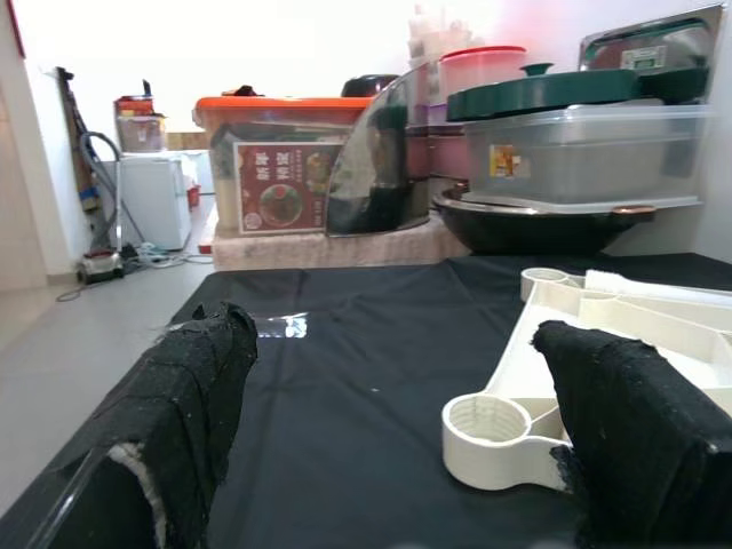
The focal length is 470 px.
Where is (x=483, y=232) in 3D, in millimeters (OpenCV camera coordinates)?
(192, -67, 778)

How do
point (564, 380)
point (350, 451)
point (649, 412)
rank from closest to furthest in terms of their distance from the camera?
point (649, 412), point (564, 380), point (350, 451)

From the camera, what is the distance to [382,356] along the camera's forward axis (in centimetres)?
45.0

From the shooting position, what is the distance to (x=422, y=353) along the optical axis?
1.486 ft

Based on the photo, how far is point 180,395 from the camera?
0.07 metres

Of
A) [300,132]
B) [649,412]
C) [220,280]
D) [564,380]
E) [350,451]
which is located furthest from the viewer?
[300,132]

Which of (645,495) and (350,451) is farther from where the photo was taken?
(350,451)

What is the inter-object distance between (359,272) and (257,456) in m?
0.42

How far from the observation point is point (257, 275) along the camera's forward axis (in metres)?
0.72

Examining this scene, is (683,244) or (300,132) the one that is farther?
(300,132)

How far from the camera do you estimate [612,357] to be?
79 millimetres

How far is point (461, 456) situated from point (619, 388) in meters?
0.23

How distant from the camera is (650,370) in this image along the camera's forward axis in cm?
7.3

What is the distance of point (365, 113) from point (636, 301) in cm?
65.2

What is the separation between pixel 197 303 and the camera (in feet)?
1.99

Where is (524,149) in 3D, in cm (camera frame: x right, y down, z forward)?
(24.9, -19.8, 74.0)

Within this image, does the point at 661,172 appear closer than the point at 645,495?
No

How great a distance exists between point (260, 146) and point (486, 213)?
1.560ft

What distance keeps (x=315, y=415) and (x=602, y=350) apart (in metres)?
0.31

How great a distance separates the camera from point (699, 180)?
0.74m

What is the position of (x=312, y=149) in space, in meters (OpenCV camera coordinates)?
(-0.115, -0.253, 0.949)

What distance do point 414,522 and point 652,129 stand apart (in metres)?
0.68

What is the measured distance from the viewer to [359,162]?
3.178 feet
